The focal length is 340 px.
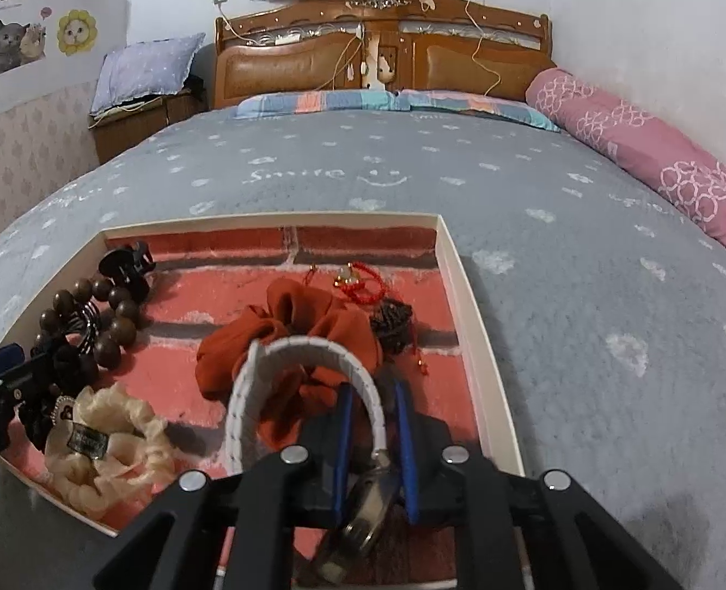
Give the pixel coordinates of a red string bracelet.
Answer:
(365, 284)

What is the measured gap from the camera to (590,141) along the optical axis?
0.843 m

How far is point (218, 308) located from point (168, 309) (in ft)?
0.140

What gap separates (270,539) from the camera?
0.048 m

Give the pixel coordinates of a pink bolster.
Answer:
(670, 175)

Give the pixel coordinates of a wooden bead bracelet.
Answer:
[109,327]

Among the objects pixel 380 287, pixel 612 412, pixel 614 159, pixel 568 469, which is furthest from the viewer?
pixel 614 159

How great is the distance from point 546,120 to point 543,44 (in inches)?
28.89

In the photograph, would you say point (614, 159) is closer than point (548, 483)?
No

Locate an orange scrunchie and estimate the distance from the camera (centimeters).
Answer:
[316, 322], 16.1 centimeters

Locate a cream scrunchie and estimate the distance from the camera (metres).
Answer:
[114,448], 0.115 metres

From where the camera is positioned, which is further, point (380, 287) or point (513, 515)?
point (380, 287)

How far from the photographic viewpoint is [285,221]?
26.1 centimetres

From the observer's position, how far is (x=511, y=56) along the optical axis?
1237mm

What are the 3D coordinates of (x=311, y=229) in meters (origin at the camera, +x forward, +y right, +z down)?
(0.263, -0.041, -0.053)

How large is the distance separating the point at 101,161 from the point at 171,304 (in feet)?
6.467

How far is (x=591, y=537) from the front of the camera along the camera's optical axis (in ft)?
0.139

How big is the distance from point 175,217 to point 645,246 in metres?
0.583

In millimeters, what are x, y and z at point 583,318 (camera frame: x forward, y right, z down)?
(206, 160, 17)

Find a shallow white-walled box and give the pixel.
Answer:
(480, 327)

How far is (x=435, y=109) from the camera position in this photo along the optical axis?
1107 mm

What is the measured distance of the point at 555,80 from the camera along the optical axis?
1.056 m

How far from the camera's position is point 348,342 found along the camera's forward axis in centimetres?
15.0
